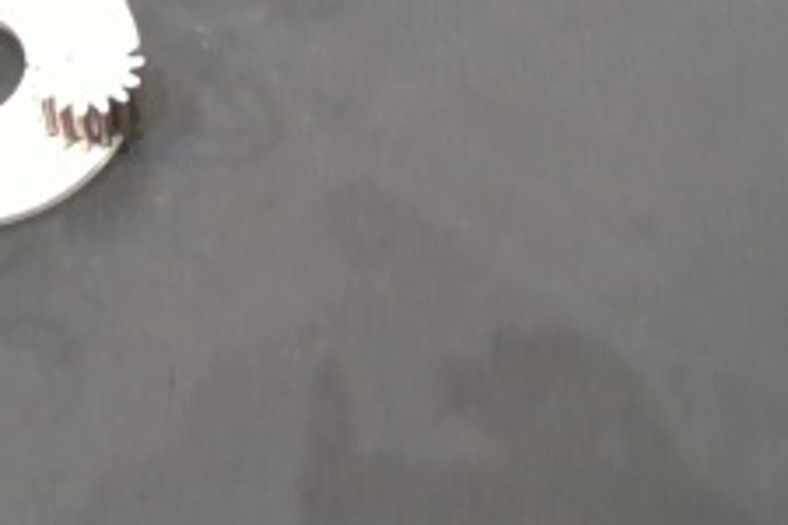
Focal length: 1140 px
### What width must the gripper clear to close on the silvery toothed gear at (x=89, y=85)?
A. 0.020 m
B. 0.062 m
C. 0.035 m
C

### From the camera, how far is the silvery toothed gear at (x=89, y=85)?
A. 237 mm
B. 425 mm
B

